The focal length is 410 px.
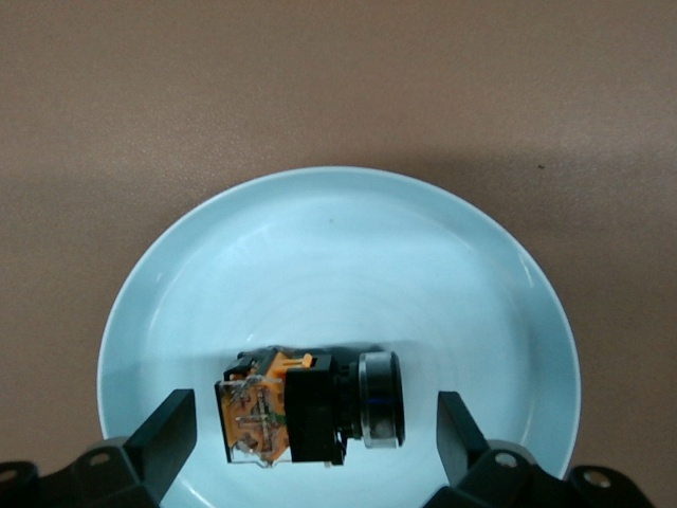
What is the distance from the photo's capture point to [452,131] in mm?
158

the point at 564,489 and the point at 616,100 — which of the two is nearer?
the point at 564,489

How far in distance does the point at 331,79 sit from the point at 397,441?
137mm

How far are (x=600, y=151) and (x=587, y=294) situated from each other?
0.058 meters

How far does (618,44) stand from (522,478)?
0.155 meters

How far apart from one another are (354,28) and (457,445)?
0.148 meters

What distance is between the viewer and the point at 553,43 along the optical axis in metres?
0.152

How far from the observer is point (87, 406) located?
7.17 inches

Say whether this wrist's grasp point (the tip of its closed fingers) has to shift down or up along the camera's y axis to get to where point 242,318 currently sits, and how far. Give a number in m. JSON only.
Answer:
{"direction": "up", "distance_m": 0.038}

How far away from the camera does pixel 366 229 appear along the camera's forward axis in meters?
0.158

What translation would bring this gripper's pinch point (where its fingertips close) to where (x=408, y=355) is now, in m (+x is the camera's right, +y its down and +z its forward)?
(0.038, -0.022, 0.005)

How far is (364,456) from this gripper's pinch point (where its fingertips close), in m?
0.035

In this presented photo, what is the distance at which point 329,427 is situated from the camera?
5.71 inches

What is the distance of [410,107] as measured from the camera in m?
0.157

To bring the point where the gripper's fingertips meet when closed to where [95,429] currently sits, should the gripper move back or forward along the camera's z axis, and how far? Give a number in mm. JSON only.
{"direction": "forward", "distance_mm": 20}

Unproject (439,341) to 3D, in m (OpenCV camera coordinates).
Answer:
(0.040, 0.034, 0.168)

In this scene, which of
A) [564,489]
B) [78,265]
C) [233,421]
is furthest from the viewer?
[78,265]

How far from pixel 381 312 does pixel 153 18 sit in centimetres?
14.2

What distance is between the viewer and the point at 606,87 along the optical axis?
0.506 ft

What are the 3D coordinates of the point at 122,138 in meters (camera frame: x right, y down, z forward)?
(-0.087, -0.048, 0.161)

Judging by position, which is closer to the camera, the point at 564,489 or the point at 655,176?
the point at 564,489

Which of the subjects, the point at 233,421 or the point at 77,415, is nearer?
the point at 233,421

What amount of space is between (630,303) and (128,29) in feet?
0.747

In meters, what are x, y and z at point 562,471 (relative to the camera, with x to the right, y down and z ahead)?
(0.086, 0.083, 0.159)

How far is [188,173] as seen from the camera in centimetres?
16.3

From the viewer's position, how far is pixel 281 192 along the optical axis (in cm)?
15.0

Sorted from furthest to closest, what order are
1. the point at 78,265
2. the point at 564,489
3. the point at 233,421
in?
1. the point at 78,265
2. the point at 233,421
3. the point at 564,489
